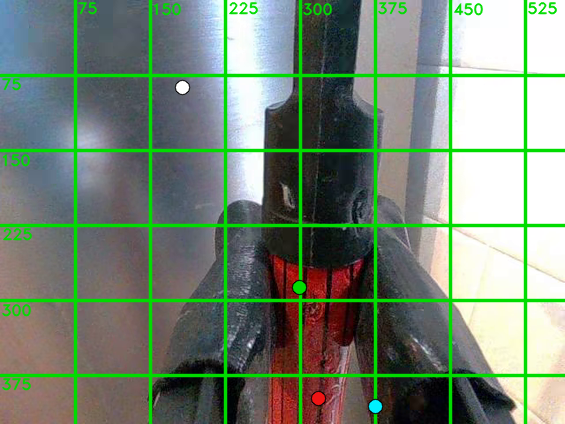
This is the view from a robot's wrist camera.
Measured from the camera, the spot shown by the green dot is seven centimetres away.
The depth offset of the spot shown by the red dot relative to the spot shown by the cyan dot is three centimetres.
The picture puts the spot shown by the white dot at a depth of twenty-six centimetres.
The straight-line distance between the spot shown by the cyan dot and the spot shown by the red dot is three centimetres.
